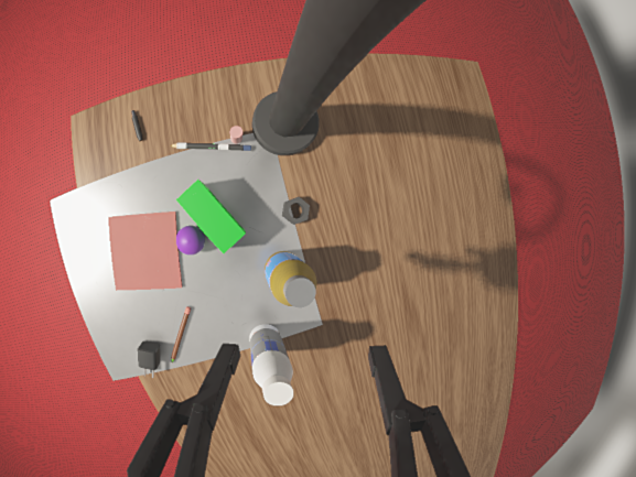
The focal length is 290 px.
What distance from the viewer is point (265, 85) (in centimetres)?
35.9

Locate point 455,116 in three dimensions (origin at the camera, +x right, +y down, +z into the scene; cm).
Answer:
(24.9, -22.1, 44.6)

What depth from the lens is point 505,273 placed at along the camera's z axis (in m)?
0.51

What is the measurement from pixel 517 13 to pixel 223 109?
271.3 centimetres

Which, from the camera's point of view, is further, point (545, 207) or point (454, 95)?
point (545, 207)

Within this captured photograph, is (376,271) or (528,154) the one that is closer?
(376,271)

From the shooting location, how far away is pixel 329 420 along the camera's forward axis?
431 millimetres

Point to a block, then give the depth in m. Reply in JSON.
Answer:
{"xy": [211, 216], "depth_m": 0.306}

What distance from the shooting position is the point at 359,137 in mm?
402

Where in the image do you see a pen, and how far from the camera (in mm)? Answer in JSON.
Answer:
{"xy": [180, 333], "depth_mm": 350}

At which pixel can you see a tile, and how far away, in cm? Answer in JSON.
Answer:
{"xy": [144, 251], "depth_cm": 33.3}

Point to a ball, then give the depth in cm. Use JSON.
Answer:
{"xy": [190, 240], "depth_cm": 31.8}

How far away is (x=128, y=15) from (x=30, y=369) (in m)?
1.81

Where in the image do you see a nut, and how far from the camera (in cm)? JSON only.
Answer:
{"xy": [302, 215], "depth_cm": 37.4}

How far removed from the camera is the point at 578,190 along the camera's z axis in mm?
1743

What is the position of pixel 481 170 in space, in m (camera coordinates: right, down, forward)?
(0.307, -0.128, 0.469)

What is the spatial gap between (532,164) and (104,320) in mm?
2219

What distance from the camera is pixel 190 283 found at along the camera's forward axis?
0.36 m

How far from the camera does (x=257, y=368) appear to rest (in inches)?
11.27

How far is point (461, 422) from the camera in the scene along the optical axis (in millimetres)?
529

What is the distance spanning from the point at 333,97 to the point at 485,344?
565 millimetres

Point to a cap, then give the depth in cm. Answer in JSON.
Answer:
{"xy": [236, 134], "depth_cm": 32.8}

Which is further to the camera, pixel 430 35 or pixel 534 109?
pixel 534 109
